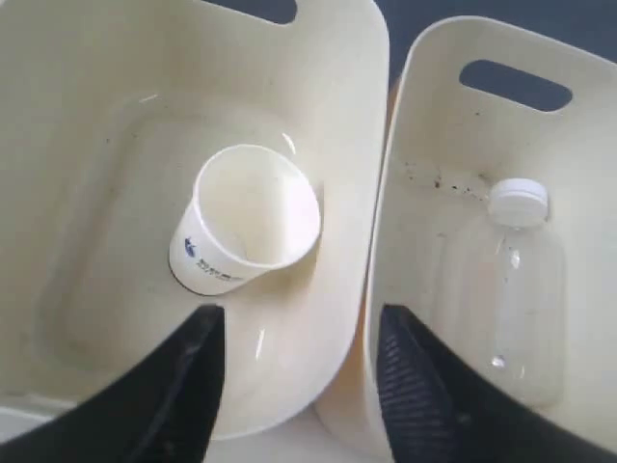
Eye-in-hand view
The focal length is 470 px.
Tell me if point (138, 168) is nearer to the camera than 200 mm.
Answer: nope
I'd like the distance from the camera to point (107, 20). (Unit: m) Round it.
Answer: 0.29 m or so.
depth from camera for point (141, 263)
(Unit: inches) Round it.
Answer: The camera is 12 in from point (141, 263).
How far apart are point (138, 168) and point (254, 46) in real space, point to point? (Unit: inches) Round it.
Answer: I get 5 in.
